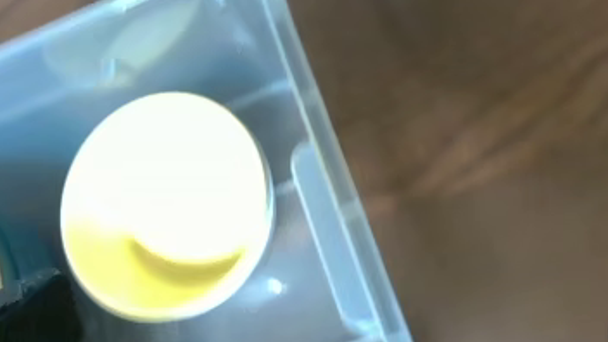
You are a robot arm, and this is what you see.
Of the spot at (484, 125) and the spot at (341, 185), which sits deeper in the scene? spot at (484, 125)
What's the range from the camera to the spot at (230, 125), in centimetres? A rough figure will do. 32
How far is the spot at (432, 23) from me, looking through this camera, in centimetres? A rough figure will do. 36
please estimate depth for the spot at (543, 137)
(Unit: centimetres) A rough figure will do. 33
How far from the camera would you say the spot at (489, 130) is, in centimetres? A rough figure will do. 34
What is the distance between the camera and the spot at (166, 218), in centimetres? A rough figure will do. 35
